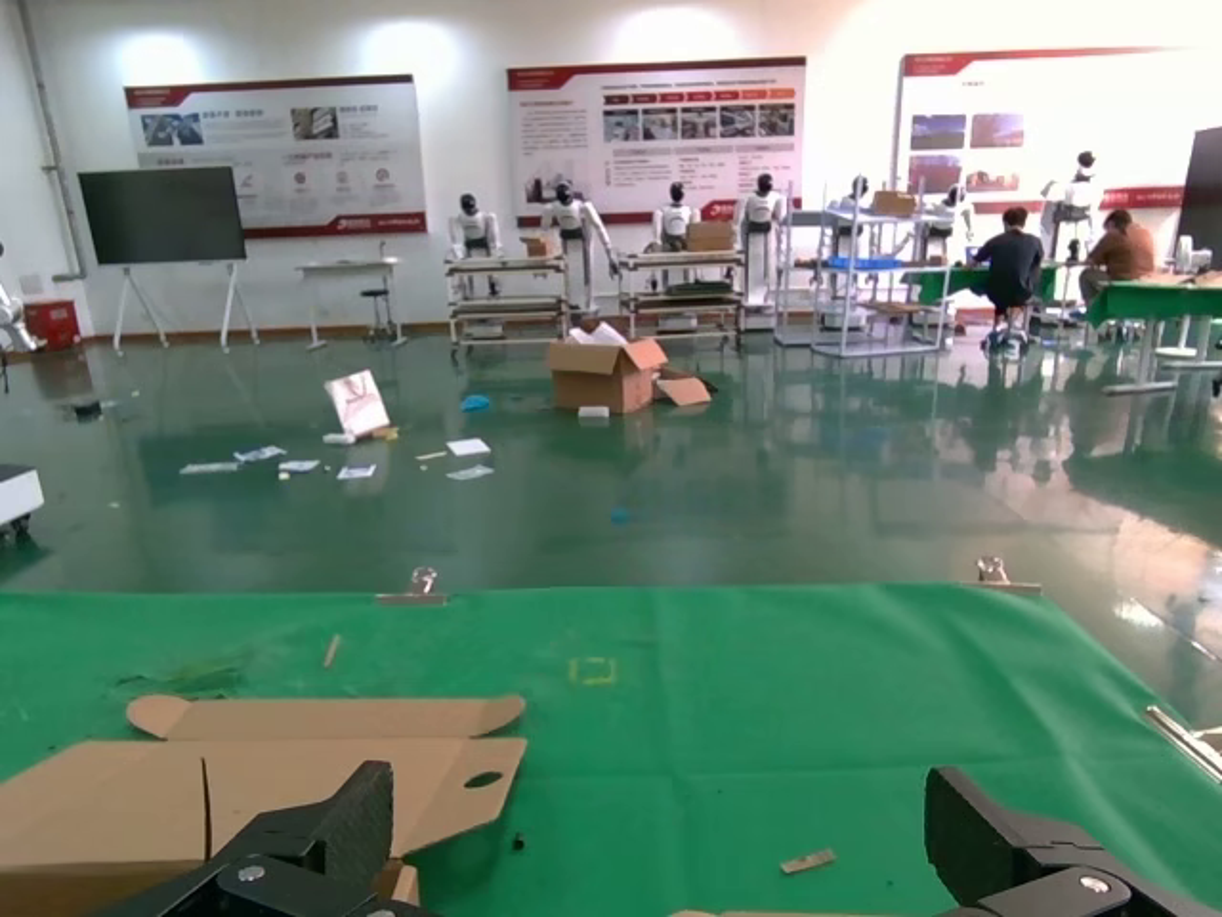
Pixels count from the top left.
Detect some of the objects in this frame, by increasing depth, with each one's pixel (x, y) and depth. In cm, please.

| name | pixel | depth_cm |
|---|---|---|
| brown cardboard box | [92, 826] | 42.5 |
| metal binder clip | [421, 591] | 78.7 |
| white paper sheet | [468, 447] | 418.7 |
| brown cardboard box | [619, 379] | 426.8 |
| brown cardboard box | [894, 205] | 629.1 |
| wall poster board | [1001, 125] | 656.9 |
| red box | [54, 321] | 664.1 |
| brown cardboard box | [547, 245] | 667.5 |
| black television screen | [174, 214] | 672.1 |
| brown cardboard box | [701, 235] | 677.0 |
| wall poster board | [316, 157] | 678.8 |
| white humanoid robot | [760, 214] | 682.9 |
| white humanoid robot | [671, 222] | 683.0 |
| wall poster board | [621, 134] | 686.8 |
| white humanoid robot | [577, 220] | 702.7 |
| white humanoid robot | [474, 234] | 706.6 |
| black stool | [380, 331] | 739.0 |

